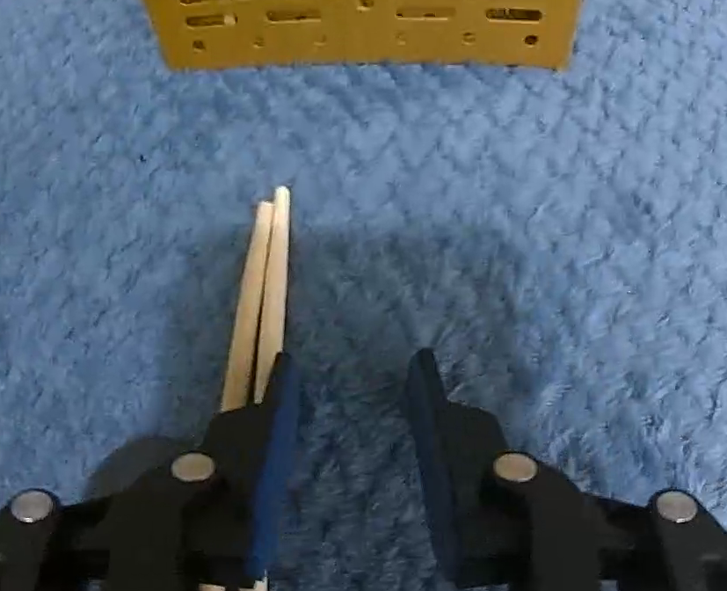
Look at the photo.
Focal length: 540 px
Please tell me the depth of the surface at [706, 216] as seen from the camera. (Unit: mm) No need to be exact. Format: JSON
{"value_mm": 145}
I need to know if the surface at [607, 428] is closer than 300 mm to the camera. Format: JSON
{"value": true}
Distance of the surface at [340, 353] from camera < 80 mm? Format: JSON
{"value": false}
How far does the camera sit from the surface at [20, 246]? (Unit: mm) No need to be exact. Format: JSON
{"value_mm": 154}
